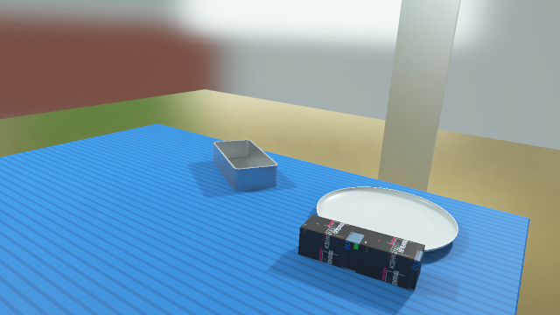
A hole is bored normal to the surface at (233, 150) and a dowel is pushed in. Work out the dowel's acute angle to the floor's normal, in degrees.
90

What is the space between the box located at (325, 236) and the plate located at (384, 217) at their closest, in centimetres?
0.5

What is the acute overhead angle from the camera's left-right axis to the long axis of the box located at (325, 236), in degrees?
28

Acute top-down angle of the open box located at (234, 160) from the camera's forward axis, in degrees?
23

